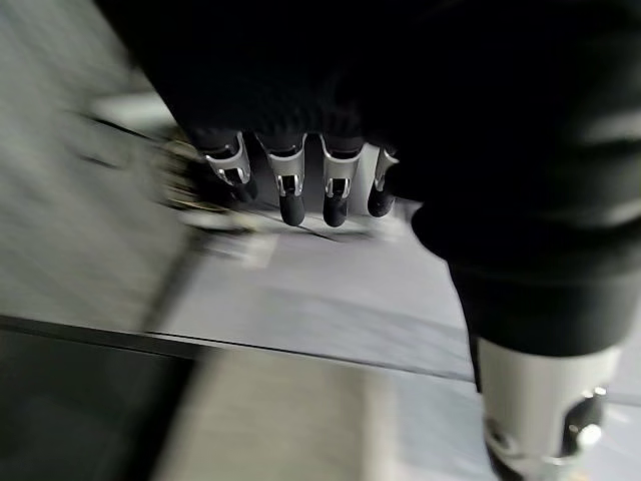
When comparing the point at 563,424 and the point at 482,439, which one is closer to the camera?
the point at 563,424

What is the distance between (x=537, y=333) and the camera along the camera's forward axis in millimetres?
63

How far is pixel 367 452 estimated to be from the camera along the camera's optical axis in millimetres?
239

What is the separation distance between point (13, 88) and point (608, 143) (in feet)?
3.061

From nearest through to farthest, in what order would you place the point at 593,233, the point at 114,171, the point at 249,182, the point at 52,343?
the point at 593,233 → the point at 249,182 → the point at 52,343 → the point at 114,171

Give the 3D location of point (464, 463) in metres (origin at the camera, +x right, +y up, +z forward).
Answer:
(0.256, -0.378, 0.588)

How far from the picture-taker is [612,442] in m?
0.563

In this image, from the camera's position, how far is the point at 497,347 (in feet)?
0.243

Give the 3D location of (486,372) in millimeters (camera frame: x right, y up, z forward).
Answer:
(43, -30, 86)

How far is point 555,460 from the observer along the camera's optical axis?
0.334 feet

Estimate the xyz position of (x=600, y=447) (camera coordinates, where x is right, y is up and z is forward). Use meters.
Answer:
(0.494, -0.337, 0.562)

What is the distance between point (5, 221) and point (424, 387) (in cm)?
92.2

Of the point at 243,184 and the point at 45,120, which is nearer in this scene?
the point at 243,184

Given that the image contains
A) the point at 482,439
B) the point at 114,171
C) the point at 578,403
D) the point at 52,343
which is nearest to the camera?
the point at 578,403

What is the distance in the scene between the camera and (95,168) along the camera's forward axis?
2.548ft

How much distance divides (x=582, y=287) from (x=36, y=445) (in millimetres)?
418

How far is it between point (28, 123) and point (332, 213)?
813 millimetres

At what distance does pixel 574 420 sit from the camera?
7.7cm

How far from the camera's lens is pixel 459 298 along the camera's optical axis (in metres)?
0.083

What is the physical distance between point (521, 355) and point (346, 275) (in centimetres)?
81.6

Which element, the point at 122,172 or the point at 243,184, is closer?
the point at 243,184

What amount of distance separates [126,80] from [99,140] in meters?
0.188

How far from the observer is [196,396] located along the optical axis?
11.35 inches
